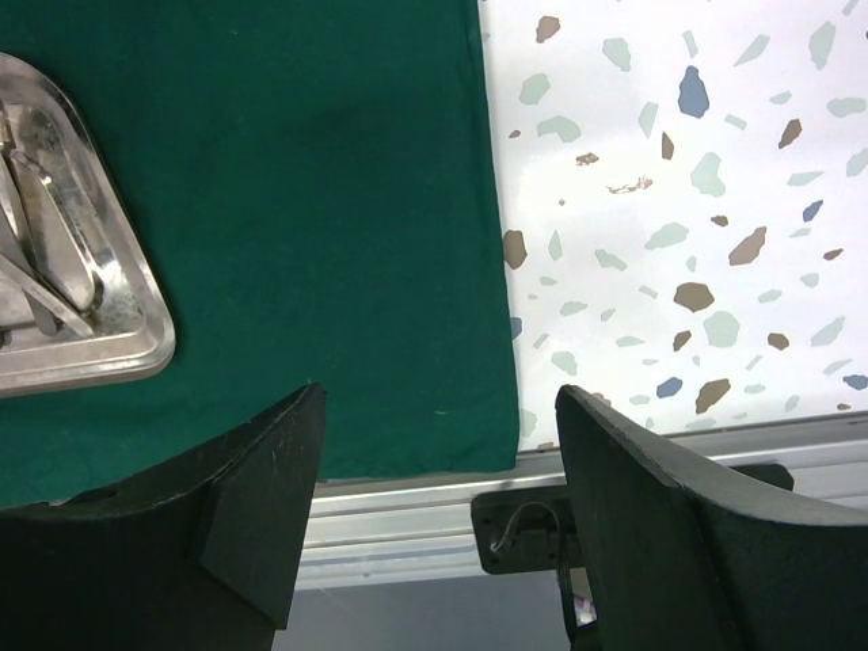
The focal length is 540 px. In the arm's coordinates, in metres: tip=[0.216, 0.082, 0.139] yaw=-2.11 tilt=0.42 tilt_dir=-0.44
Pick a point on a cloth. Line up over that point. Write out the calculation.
Cloth: pixel (296, 148)
Spot straight below the gripper: (453, 254)
Error right in the picture ≈ -0.072 m
Error up in the picture ≈ 0.052 m
Picture right, in the arm's axes = (cos(yaw), sin(yaw)) = (cos(-2.11), sin(-2.11)) = (-0.513, -0.858)
Picture up, in the arm's axes = (-sin(yaw), cos(yaw)) = (0.858, -0.513)
Move = error right * picture right + error up * picture up = -0.072 * (-0.513, -0.858) + 0.052 * (0.858, -0.513) = (0.082, 0.035) m
Goal = tip + move = (0.216, 0.082) + (0.082, 0.035) = (0.298, 0.117) m
Distance to move = sqrt(0.082^2 + 0.035^2) = 0.089 m
Lined up before the move (within 0.02 m)? 0.089 >= 0.02, so no
